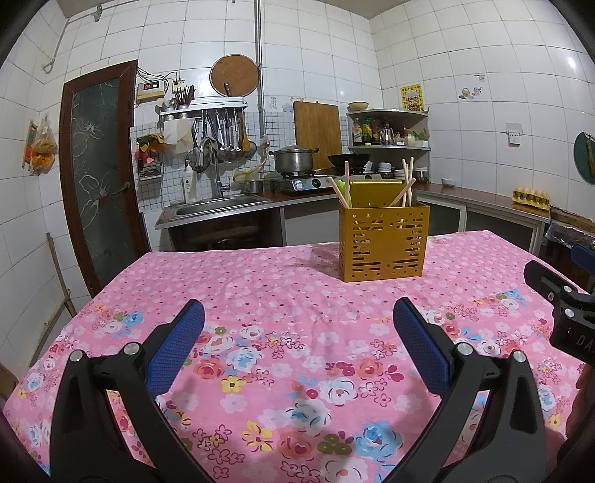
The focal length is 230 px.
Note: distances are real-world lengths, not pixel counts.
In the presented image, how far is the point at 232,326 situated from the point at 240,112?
147.5cm

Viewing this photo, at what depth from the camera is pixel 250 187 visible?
4.847 feet

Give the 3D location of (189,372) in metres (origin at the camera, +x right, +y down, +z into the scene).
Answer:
(-0.120, 0.150, 0.203)

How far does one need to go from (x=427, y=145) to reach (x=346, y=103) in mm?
812

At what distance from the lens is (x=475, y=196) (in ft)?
3.612

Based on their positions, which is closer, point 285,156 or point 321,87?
point 285,156

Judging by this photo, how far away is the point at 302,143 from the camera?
1677 millimetres

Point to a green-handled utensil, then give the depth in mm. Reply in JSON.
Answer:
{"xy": [342, 188], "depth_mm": 347}

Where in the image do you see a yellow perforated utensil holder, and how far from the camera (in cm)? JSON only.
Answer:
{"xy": [384, 243], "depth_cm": 36.0}

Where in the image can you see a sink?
(219, 203)

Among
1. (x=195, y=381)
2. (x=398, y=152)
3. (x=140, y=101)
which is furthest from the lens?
(x=398, y=152)

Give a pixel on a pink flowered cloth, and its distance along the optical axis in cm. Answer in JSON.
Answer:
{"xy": [298, 297], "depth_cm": 34.5}

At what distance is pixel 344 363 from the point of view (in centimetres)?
21.5

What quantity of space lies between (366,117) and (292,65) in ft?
2.548

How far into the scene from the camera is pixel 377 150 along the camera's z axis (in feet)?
6.396

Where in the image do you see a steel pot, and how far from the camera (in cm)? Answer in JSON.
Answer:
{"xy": [296, 160], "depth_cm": 132.4}

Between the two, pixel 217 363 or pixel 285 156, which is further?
pixel 285 156

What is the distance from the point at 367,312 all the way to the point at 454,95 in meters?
2.006

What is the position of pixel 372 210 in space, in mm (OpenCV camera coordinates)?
(118, -41, 343)

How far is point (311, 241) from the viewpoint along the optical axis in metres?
1.341

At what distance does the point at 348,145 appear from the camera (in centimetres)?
190.4

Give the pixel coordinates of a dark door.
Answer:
(99, 167)

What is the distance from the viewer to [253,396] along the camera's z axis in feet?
0.586
